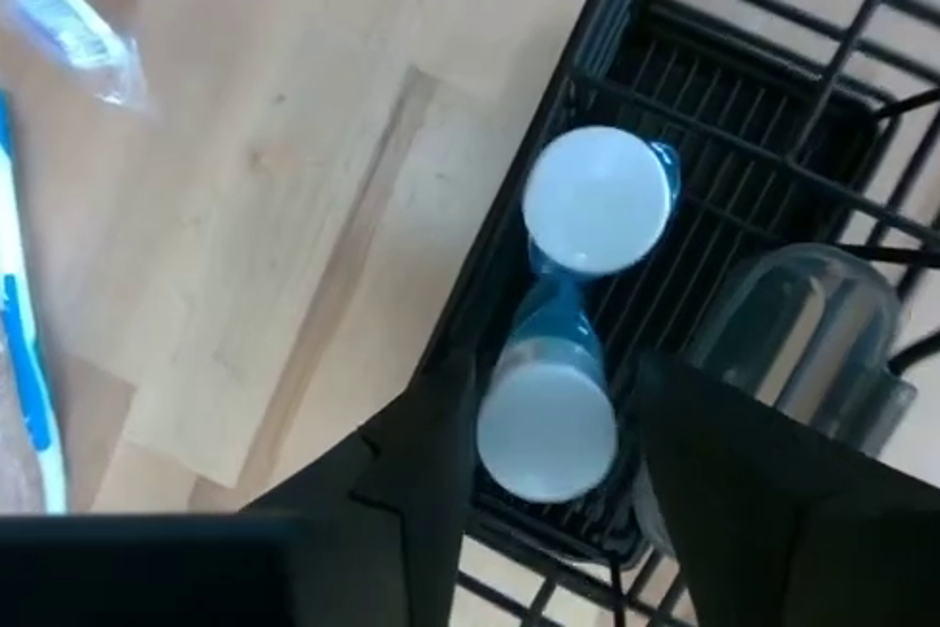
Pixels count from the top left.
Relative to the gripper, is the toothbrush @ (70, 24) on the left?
Yep.

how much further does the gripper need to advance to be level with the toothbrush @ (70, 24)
4.0 inches.

